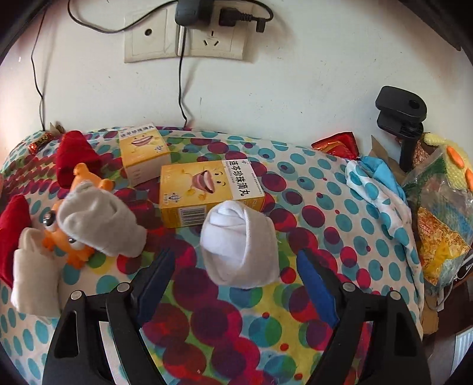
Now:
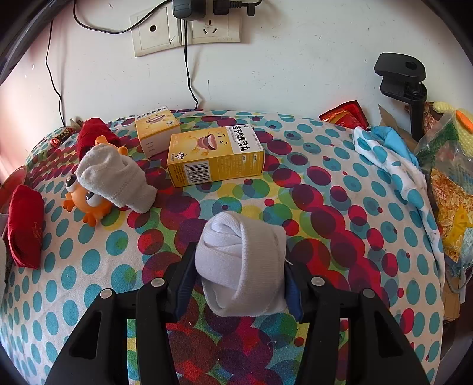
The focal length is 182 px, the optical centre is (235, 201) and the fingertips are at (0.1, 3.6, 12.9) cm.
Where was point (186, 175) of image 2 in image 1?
[180, 218]
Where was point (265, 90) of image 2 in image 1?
[261, 114]
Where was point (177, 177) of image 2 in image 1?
[170, 219]
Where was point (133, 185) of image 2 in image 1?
[123, 234]
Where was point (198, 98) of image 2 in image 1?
[188, 116]
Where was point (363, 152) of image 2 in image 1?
[354, 186]
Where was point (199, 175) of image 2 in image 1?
[194, 218]
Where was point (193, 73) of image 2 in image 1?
[185, 88]
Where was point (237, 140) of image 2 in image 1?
[236, 181]
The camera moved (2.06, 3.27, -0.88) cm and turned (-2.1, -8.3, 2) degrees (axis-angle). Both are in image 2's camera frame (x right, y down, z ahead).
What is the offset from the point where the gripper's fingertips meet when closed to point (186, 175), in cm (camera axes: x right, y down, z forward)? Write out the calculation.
Same point in image 1: (180, 218)
Lens distortion: small
Without the rotation = (180, 218) rotated by (2.1, 8.3, -2) degrees = (208, 212)
Disparity in y = 212 - 175 = 37 px
Pixels from centre = 212 - 201 = 11 px
Depth = (focal length * move down - pixels from centre * move ahead) / disparity = (182 * 3.27 - 11 * (-0.88)) / 37 = (595.14 - (-9.68)) / 37 = 604.82 / 37 = 16.3 cm
Right of the camera: about -4.6 cm
Down from the camera: about -2.4 cm
From the fingertips = (right, down, depth) - fingertips = (-4.6, -2.4, 16.3) - (0.1, 3.6, 12.9) = (-4.7, -6.0, 3.4) cm
Is that point where the fingertips would close? no
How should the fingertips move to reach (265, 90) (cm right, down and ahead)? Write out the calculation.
Same point in image 1: (261, 114)
Lens distortion: too large to triangulate
Depth by eye: about 23.9 cm
Right of the camera: about 4.6 cm
Down from the camera: about -16.8 cm
From the fingertips = (right, down, depth) - fingertips = (4.6, -16.8, 23.9) - (0.1, 3.6, 12.9) = (4.5, -20.4, 11.0) cm
Is that point where the fingertips would close? no
